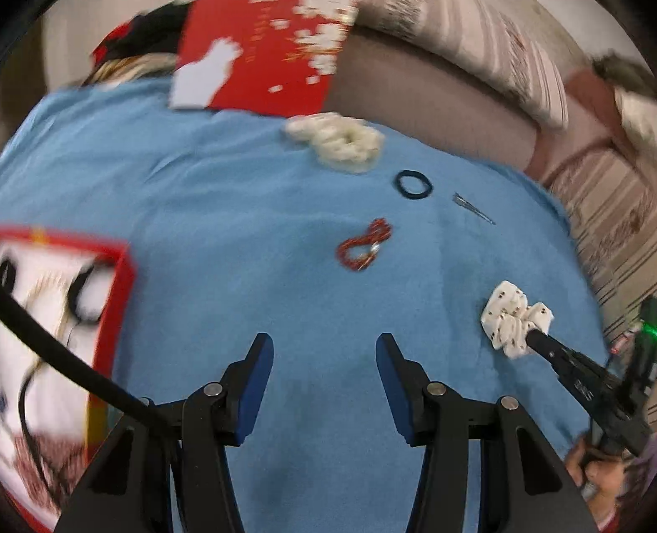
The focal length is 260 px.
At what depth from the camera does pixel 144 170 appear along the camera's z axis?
8.29 inches

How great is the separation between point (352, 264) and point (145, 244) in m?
0.178

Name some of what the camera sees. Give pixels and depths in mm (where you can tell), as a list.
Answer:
- cream scrunchie (340, 140): 277 mm
- red bead bracelet (362, 249)
- black hair tie (413, 185)
- red-rimmed white tray (119, 294): 131 mm
- metal hair clip (474, 209): 336 mm

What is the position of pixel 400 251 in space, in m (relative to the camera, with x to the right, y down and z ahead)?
(0.070, -0.015, 0.244)

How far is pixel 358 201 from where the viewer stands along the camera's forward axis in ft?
0.870

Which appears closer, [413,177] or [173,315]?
[173,315]

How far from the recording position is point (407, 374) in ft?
0.274

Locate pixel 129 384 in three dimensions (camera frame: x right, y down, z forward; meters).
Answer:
(-0.133, 0.078, 0.119)

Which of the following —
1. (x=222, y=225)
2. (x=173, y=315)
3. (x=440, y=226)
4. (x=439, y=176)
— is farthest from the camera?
(x=439, y=176)

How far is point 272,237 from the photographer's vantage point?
20.9 centimetres

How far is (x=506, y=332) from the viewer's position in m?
0.200

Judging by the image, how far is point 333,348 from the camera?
177 millimetres

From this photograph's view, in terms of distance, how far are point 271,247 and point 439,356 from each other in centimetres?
16.8

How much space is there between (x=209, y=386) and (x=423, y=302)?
0.192m

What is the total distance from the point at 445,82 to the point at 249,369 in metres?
0.549

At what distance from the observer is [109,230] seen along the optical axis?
6.58 inches

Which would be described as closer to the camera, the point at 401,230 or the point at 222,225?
the point at 222,225

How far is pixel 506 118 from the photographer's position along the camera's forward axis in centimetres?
40.5
